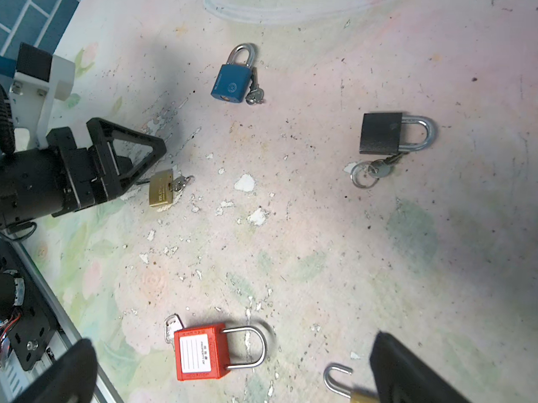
To set a sponge in the same half of the image as the black padlock at <381, 132>, should the robot put it in the left or right half?
right
If the arm adds an item to the right end of the row formed by the red padlock at <202, 346> and the black padlock at <381, 132>, which one does it go next to, the black padlock at <381, 132> or the red padlock at <202, 346>?
the black padlock
Ranked by vertical place in the image, with rank 1 nearest the top edge, which of the red padlock at <202, 346> or the blue padlock at <233, 82> has the lower-numbered rank?
the blue padlock
